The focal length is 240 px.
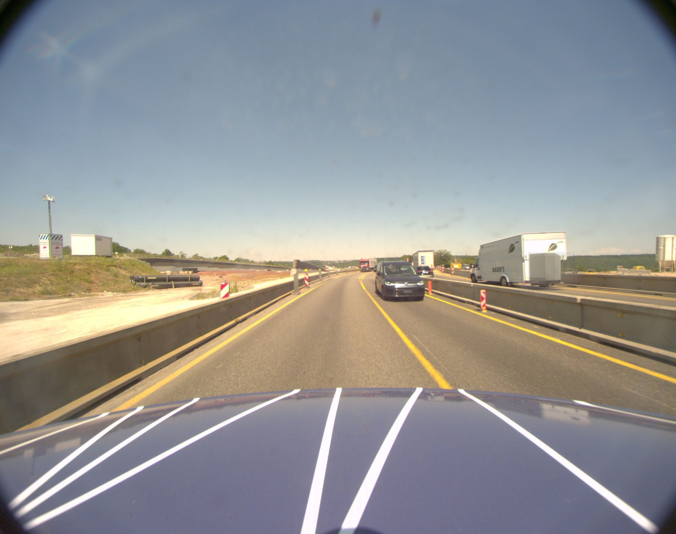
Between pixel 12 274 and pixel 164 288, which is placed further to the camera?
pixel 164 288

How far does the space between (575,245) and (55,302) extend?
1149 inches

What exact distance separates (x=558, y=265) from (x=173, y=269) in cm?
9306

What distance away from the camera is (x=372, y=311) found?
878 cm

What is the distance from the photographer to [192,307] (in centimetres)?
1104

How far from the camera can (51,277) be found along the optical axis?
18.7 meters

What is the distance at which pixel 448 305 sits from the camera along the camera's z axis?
31.5 feet

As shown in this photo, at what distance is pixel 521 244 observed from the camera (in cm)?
1288

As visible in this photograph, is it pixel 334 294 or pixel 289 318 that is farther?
pixel 334 294

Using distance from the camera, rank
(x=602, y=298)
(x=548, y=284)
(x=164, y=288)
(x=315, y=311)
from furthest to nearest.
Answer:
(x=164, y=288) → (x=548, y=284) → (x=602, y=298) → (x=315, y=311)

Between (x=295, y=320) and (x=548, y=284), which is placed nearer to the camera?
(x=295, y=320)

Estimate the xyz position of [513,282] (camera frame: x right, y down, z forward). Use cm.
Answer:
(993, 74, 1356)

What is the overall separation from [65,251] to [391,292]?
34435 mm

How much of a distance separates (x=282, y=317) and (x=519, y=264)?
12977mm

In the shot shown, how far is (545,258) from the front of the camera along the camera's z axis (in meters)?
11.8

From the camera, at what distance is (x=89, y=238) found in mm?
32770

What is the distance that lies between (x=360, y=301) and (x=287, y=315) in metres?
3.98

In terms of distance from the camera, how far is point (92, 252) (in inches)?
1297

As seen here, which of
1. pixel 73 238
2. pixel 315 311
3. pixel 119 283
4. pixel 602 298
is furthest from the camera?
pixel 73 238

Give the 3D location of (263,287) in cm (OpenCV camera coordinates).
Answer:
(-741, 172, 2330)

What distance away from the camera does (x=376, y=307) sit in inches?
382

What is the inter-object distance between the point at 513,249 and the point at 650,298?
531 cm

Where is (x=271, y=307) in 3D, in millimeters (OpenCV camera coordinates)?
(-2957, 1624, 10271)
